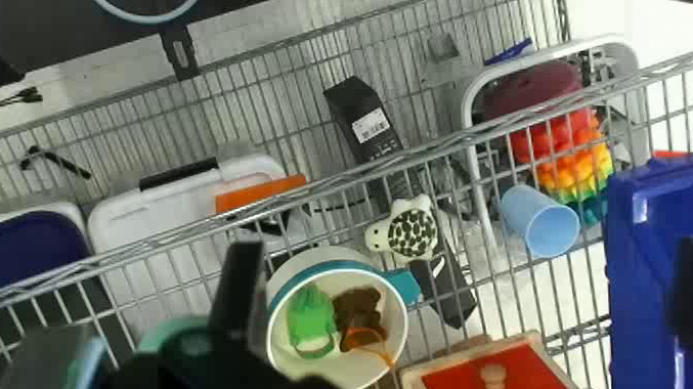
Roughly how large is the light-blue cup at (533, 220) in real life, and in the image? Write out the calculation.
Physical size ≈ 7.8 cm
Opposite edges: (500, 202), (573, 243)
Size in pixels = √((573 − 500)² + (243 − 202)²) = 84 px
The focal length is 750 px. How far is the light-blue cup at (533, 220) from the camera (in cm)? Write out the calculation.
Depth = focal length × physical size / size in pixels = 750 × 7.8 / 84 = 69.6 cm
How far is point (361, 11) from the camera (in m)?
1.357
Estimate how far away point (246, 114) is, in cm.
136.0
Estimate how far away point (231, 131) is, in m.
1.364
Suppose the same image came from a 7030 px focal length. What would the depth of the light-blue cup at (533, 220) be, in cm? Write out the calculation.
Depth = focal length × physical size / size in pixels = 7030 × 7.8 / 84 = 652.8 cm
